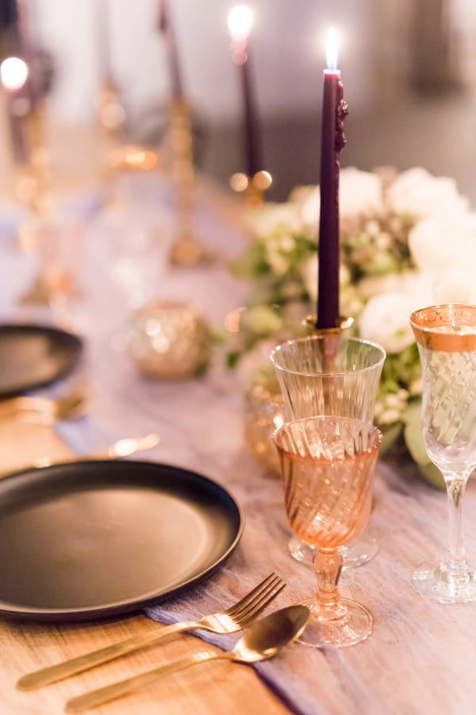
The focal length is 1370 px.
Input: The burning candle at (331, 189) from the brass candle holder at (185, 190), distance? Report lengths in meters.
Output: About 0.876 m apart.
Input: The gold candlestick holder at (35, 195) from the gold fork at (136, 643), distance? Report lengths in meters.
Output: About 0.915 m apart.
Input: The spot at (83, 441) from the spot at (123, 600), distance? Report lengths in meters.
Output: About 0.338 m apart.
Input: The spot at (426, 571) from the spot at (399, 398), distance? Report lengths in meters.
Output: About 0.166 m apart.
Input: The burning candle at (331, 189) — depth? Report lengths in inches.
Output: The camera is 40.1 in from the burning candle at (331, 189).
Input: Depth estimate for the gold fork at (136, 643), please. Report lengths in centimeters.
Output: Looks like 92.1 cm.
